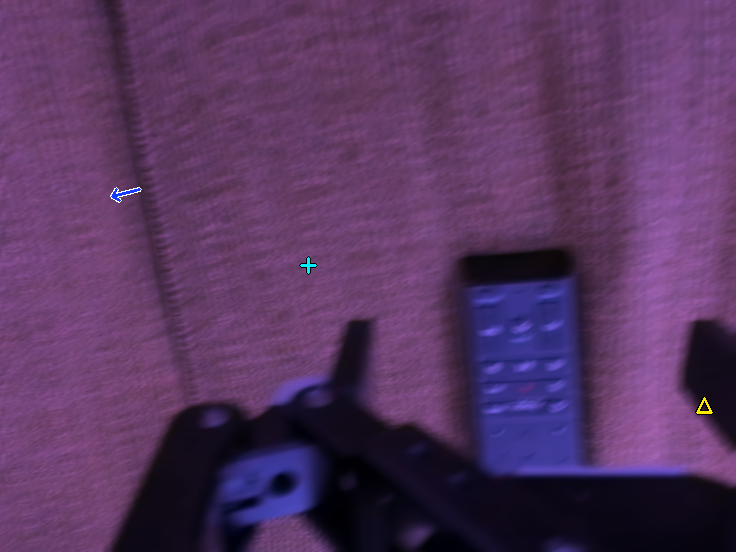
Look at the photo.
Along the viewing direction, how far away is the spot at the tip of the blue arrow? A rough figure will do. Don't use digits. ten inches
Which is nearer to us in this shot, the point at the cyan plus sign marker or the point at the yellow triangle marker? the point at the yellow triangle marker
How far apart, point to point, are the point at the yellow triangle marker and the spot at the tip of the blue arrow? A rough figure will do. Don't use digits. nine inches
